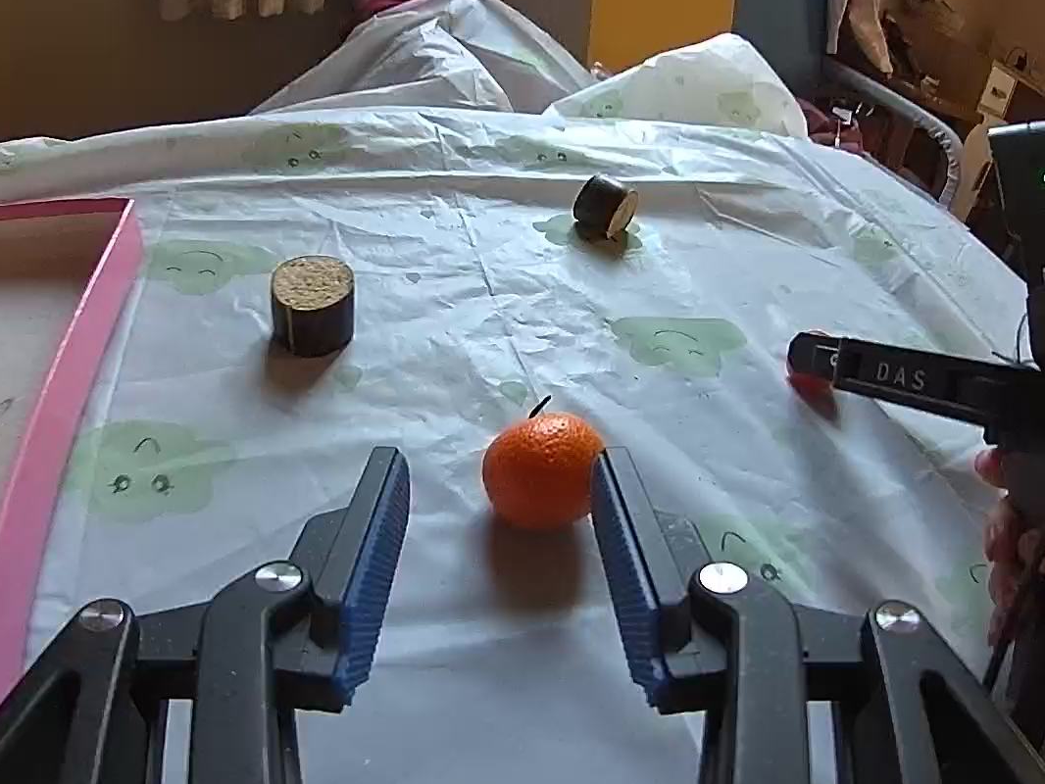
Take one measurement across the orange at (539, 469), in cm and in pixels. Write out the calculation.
Physical size ≈ 3.5 cm
Edge pixels: (526, 527), (552, 414)
Size in pixels = √((552 - 526)² + (527 - 414)²) = 116 px
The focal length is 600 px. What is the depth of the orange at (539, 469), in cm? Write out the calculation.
Depth = focal length × physical size / size in pixels = 600 × 3.5 / 116 = 18.1 cm
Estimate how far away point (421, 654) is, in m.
0.144
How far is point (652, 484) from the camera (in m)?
0.207
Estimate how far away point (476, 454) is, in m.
0.208
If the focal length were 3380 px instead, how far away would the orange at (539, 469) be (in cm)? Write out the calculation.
Depth = focal length × physical size / size in pixels = 3380 × 3.5 / 116 = 102.0 cm
